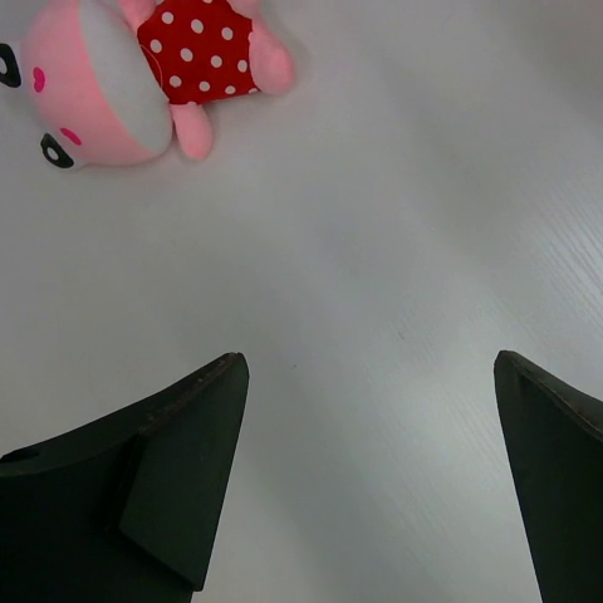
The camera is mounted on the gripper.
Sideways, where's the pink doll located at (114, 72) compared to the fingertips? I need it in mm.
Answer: 166mm to the left to line up with the pink doll located at (114, 72).
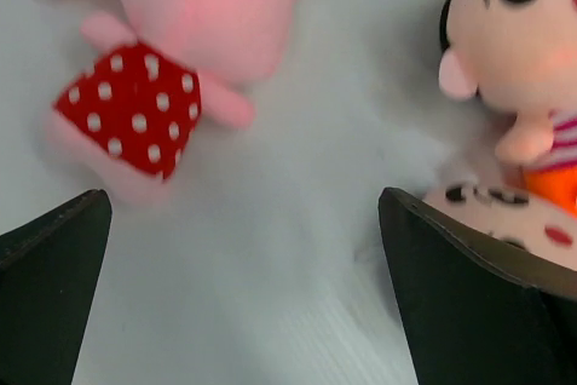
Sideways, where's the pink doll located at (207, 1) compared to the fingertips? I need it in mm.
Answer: 21mm to the left to line up with the pink doll located at (207, 1).
